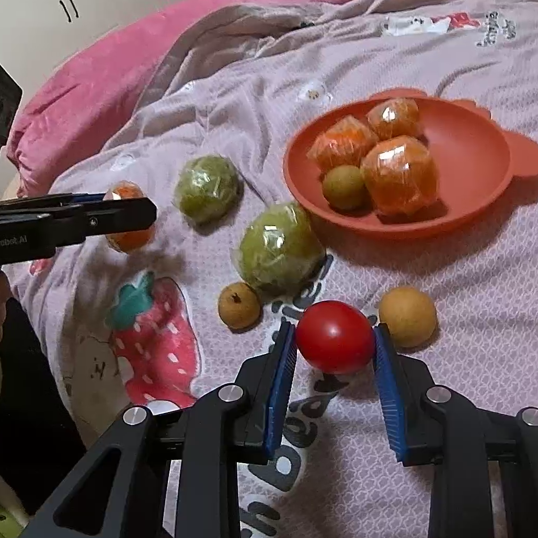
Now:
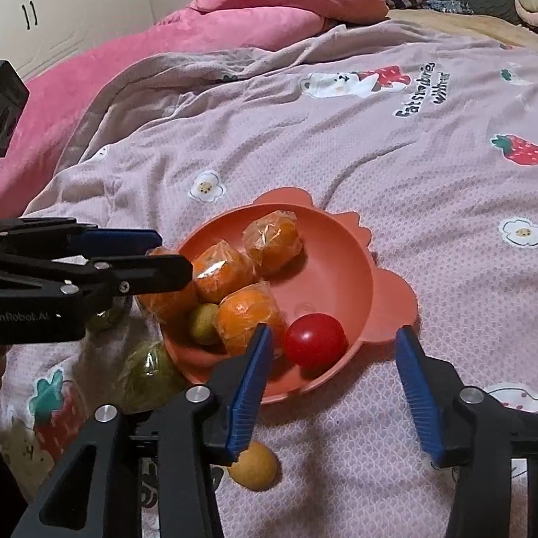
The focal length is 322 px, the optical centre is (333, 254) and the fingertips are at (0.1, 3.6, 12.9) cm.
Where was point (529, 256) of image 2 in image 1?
out of view
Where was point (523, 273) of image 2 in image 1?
out of view
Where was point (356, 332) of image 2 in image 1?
[501, 173]
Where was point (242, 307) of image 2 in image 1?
[394, 148]
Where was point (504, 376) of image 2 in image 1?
out of view
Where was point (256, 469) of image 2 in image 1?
[415, 318]
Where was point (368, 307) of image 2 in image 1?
[506, 155]
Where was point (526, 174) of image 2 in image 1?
out of view
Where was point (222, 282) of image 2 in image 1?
[359, 144]
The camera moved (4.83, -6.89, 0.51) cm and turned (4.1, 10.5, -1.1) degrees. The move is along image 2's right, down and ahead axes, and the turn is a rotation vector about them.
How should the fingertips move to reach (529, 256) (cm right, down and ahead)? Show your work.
Same point in image 1: out of view, so can't triangulate
Estimated depth ~ 18.4 cm
Right of the camera ~ 12.9 cm
Down from the camera ~ 0.2 cm
Offset = (right, down, depth) - fingertips = (12.9, 0.2, 18.4) - (0.1, 3.6, 12.9) = (12.8, -3.4, 5.5) cm
Between the fingers? no
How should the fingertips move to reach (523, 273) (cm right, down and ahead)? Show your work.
Same point in image 1: out of view, so can't triangulate
Estimated depth ~ 17.4 cm
Right of the camera ~ 11.7 cm
Down from the camera ~ 1.2 cm
Offset = (right, down, depth) - fingertips = (11.7, 1.2, 17.4) - (0.1, 3.6, 12.9) = (11.6, -2.4, 4.5) cm
Between the fingers? no
